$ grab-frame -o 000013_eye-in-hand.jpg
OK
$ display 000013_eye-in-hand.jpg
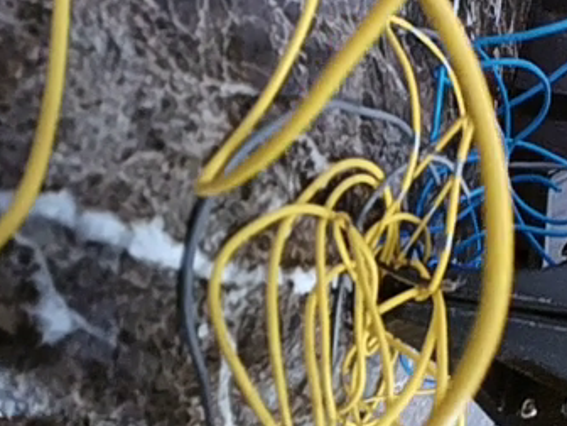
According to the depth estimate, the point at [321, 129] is 4.9 inches from the camera.
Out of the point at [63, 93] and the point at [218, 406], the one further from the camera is the point at [218, 406].
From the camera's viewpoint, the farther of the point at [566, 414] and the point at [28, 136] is the point at [566, 414].
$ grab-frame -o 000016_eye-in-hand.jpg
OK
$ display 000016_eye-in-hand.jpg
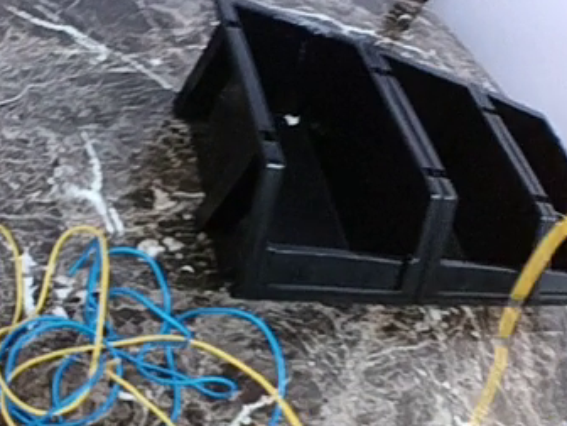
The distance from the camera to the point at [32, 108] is 12.1 inches.
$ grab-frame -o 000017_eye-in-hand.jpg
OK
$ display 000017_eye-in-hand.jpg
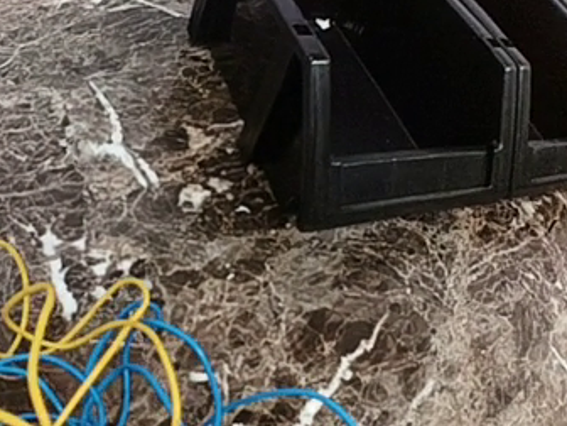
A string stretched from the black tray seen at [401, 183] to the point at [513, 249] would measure 4.0 inches.
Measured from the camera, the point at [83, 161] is 9.5 inches away.
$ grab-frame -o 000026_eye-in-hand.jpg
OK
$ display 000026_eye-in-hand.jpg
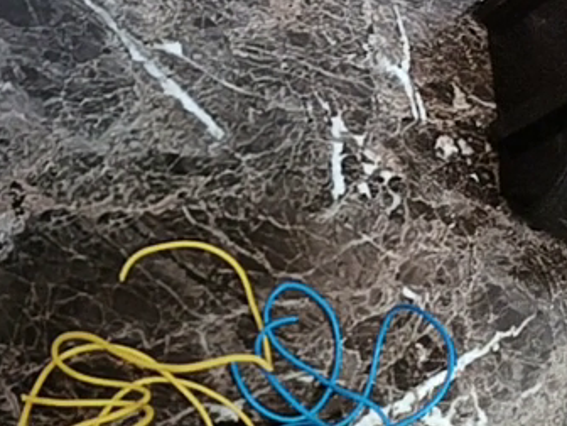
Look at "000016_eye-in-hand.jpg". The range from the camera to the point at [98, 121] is 12.9 inches.
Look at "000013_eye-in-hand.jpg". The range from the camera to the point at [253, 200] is 4.2 inches.
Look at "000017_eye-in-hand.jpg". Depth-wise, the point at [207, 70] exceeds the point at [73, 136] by 2.3 inches.
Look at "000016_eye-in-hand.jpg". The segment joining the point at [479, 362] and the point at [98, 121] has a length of 11.8 inches.
